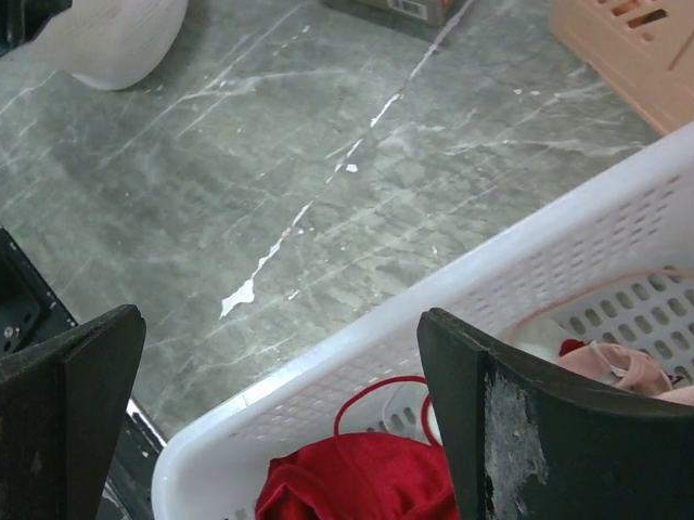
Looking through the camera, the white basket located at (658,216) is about 225mm away.
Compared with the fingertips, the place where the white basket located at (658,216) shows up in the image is higher.
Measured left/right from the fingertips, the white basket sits 180mm right.
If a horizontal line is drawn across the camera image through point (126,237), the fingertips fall below it.
